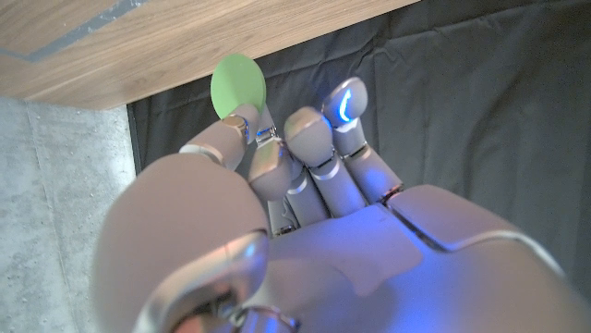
**From the camera's viewpoint, is the point at (165, 92) closer in than the point at (129, 129)? Answer yes or no.**
Yes.

**depth of the point at (509, 25)
Report lengths in cm. Number only.**
40.9

**Of the point at (147, 154) and the point at (110, 47), which sits deeper in the scene?**
point at (147, 154)

**How far is the point at (107, 158) beyond the point at (309, 34) as seen from the camera? Report lengths in cm. Number only.**
21.6

